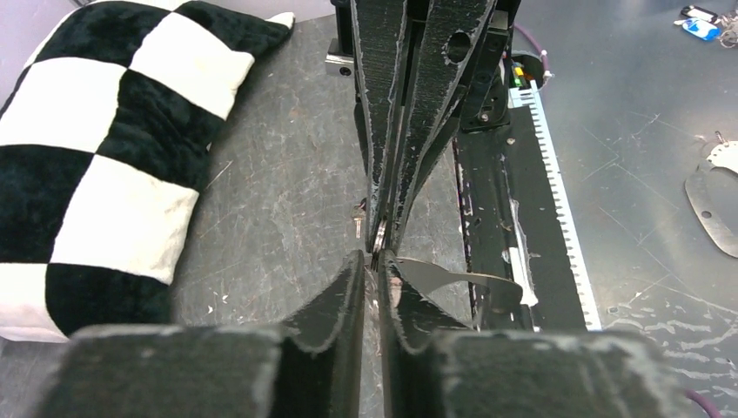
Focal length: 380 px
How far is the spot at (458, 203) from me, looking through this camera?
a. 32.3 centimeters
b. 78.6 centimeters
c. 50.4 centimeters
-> c
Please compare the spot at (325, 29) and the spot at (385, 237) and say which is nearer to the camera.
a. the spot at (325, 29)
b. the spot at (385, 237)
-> b
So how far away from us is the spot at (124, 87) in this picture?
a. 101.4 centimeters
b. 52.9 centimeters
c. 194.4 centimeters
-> b
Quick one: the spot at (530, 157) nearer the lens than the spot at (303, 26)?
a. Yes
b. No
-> a
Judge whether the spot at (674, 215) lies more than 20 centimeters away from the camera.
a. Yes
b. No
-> a
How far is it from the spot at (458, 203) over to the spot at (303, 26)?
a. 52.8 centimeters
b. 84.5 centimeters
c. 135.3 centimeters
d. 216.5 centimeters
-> a
